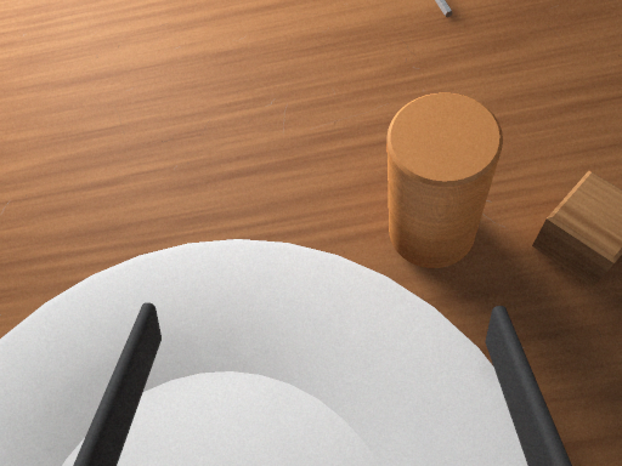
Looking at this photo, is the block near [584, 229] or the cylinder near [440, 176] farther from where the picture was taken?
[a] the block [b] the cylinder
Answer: [a] the block
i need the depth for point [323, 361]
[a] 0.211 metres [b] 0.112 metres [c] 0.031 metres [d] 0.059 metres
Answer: [a] 0.211 metres
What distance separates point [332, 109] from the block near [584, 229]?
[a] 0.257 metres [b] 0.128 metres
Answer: [b] 0.128 metres
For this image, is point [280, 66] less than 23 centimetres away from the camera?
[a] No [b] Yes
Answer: [a] No
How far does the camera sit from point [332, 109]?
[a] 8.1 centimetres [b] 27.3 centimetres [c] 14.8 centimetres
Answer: [b] 27.3 centimetres
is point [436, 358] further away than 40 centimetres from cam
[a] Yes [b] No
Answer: [b] No
